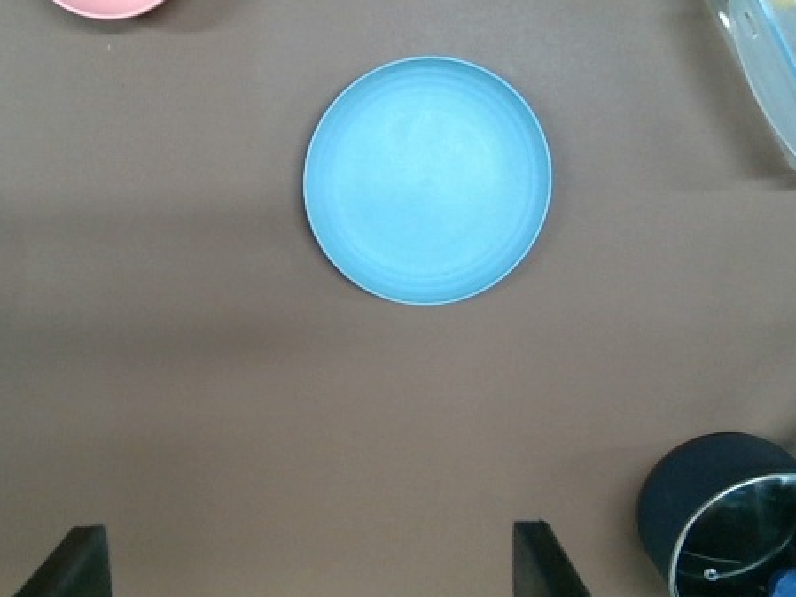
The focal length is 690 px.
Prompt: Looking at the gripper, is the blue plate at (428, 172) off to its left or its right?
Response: right

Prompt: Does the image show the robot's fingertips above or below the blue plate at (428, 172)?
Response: below

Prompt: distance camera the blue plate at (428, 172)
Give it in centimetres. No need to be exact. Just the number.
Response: 58

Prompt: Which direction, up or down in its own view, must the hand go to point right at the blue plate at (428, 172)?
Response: up

